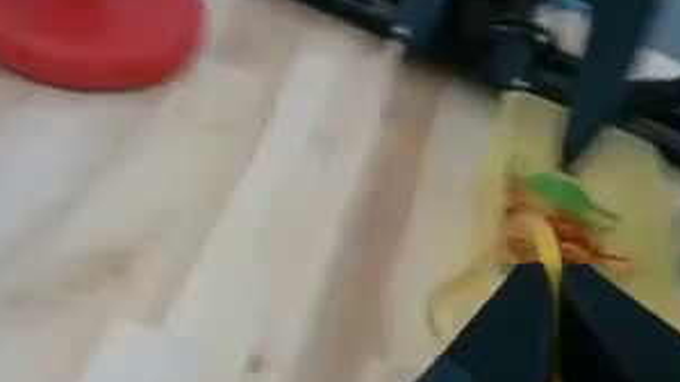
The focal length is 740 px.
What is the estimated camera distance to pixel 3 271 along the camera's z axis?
1.339ft

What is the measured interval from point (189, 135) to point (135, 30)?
0.259ft

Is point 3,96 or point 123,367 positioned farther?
point 3,96

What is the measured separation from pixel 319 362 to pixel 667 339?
1.159 ft

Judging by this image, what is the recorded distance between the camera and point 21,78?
496 mm

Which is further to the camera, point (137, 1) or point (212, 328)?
point (137, 1)

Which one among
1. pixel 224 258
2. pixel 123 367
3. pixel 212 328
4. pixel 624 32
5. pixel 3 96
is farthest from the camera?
pixel 3 96

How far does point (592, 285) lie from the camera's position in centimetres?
9.3

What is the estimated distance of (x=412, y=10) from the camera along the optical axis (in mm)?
624

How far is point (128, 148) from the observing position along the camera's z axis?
0.482 m

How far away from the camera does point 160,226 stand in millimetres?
451

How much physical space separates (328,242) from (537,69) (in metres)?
0.285

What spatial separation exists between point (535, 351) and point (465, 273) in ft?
1.375

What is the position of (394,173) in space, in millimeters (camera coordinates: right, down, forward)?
(40, -12, 530)

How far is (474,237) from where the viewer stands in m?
0.509

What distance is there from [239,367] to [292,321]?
0.131ft

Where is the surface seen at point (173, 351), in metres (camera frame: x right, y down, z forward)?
(-0.081, 0.081, 0.402)

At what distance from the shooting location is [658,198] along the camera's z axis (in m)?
0.580

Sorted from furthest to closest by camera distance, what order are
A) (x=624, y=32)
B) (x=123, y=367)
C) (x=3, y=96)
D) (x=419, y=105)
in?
(x=419, y=105)
(x=3, y=96)
(x=123, y=367)
(x=624, y=32)

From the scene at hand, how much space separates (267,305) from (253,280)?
0.057 feet

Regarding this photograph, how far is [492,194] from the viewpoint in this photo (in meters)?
0.545

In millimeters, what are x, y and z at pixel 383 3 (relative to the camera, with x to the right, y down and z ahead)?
(39, -163, 644)

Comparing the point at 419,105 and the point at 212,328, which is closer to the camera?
the point at 212,328
